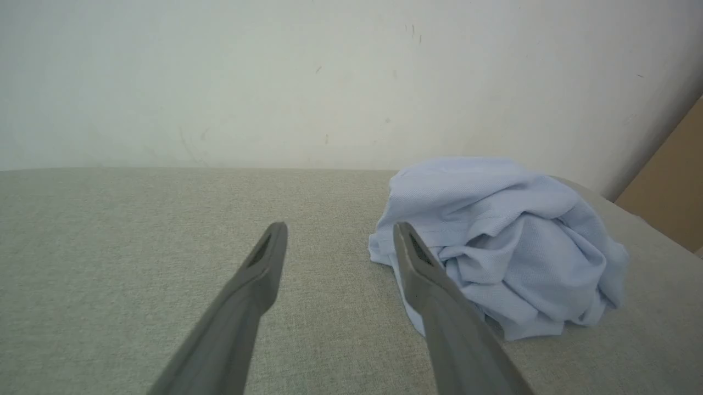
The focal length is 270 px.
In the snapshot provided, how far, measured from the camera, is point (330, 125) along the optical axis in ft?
1.82

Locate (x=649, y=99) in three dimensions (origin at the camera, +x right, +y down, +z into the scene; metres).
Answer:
(0.854, -0.265, 0.722)

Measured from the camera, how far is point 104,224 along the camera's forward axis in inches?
10.04

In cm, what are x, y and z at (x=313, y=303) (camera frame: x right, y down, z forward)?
(-2.7, 8.6, 21.0)

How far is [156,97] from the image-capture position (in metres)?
0.45

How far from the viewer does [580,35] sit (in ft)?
1.85

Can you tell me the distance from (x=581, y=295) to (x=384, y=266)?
5.75 inches

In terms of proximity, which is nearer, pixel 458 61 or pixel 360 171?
pixel 360 171

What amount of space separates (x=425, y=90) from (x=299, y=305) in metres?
0.50

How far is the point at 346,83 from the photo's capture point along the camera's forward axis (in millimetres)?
512

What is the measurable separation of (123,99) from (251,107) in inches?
8.01

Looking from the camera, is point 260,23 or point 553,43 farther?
point 553,43

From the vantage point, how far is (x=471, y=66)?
0.55 meters

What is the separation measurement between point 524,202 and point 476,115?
50.7cm

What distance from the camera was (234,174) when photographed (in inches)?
14.84

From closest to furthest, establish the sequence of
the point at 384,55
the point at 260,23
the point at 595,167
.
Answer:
the point at 260,23, the point at 384,55, the point at 595,167

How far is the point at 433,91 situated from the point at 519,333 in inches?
19.08

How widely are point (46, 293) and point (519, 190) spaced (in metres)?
0.35

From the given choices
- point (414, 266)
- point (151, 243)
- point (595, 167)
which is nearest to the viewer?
point (414, 266)

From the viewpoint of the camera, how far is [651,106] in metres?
0.74

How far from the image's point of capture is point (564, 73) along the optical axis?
61.1 centimetres

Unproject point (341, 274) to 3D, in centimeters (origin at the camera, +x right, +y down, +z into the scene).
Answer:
(-0.7, 7.2, 23.7)

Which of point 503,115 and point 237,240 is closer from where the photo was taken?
point 237,240
